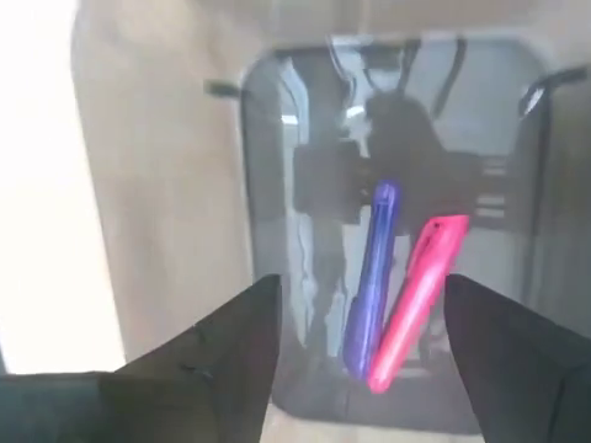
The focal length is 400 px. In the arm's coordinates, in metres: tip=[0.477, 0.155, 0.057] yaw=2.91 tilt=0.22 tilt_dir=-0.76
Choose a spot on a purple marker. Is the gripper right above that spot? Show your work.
Purple marker: at (367, 273)
Going straight down, the gripper lands at: (381, 234)
Error right in the image ≈ -0.006 m
Error up in the image ≈ -0.019 m
Image right, in the arm's axes = (cos(yaw), sin(yaw)) = (cos(2.91), sin(2.91)) = (-0.973, 0.230)
Image up, in the arm's axes = (-sin(yaw), cos(yaw)) = (-0.230, -0.973)
Move = error right * image right + error up * image up = -0.006 * (-0.973, 0.230) + (-0.019) * (-0.230, -0.973) = (0.010, 0.017) m
Target = tip + move = (0.477, 0.155) + (0.010, 0.017) = (0.487, 0.172) m
Length of the move = sqrt(0.010^2 + 0.017^2) = 0.01972 m
Lined up (within 0.02 m)? 0.01972 < 0.02, so yes
